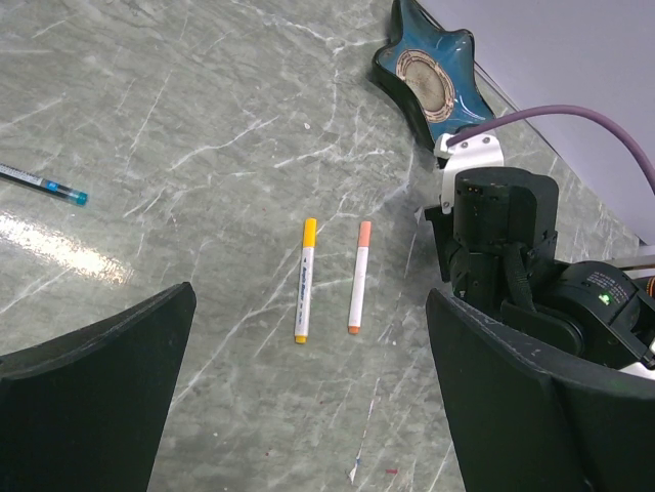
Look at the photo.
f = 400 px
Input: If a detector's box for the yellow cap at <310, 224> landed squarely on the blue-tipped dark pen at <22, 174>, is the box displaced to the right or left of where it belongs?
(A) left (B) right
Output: A
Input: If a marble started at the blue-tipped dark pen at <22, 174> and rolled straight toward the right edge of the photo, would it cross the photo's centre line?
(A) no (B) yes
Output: B
